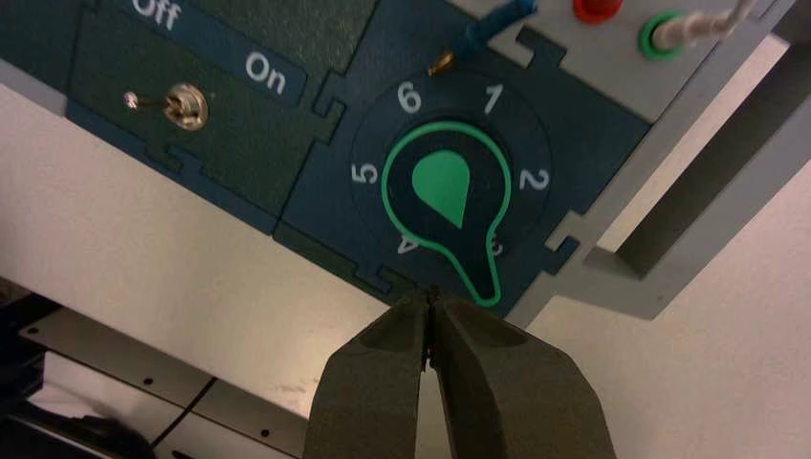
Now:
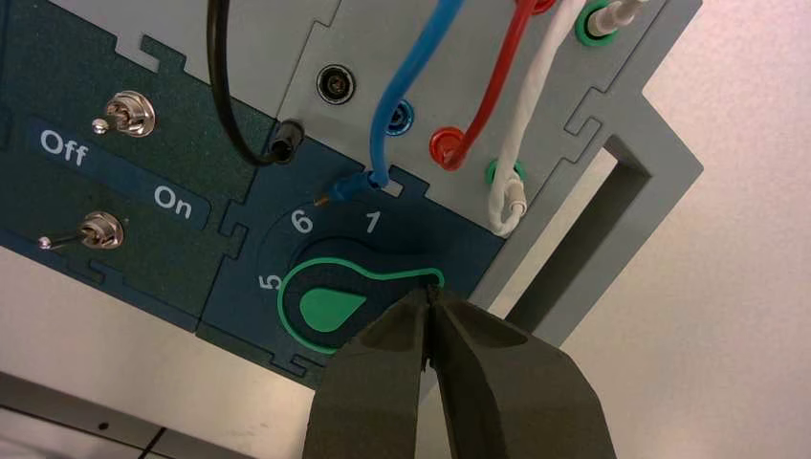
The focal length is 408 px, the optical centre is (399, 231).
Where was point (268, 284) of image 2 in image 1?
[361, 176]
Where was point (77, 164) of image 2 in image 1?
[168, 28]
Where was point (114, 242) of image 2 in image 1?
[197, 121]
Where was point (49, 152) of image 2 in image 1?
[140, 14]
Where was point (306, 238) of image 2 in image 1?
[412, 119]
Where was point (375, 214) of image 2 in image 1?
[496, 89]
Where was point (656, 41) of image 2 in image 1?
out of view
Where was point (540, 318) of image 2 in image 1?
[680, 233]
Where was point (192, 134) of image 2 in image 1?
out of view
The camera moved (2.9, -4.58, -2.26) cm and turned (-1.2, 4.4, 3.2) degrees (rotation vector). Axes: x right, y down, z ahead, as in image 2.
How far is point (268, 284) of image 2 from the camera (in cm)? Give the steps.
Match in image 1: (361, 176)
Lens distortion: small
Without the rotation = (361, 176) rotated by (1.2, -4.4, -3.2) degrees = (326, 170)
Parallax in y = 170 - 284 = -114 px
Pixels from centre = 170 - 231 = -61 px
Depth = (focal length × move down - pixels from centre × move ahead) / parallax = (408 × (-4.58) - (-61) × (-2.26)) / (-114) = (-1868.64 - 137.86) / (-114) = -2006.5 / (-114) = 17.6 cm
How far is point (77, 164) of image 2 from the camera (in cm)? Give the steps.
Match in image 1: (168, 28)
Lens distortion: small
Without the rotation = (168, 28) rotated by (1.2, -4.4, -3.2) degrees = (110, 22)
Parallax in y = 22 - 164 = -142 px
Pixels from centre = 22 - 231 = -209 px
Depth = (focal length × move down - pixels from centre × move ahead) / parallax = (408 × (-4.58) - (-209) × (-2.26)) / (-142) = (-1868.64 - 472.34) / (-142) = -2340.98 / (-142) = 16.5 cm
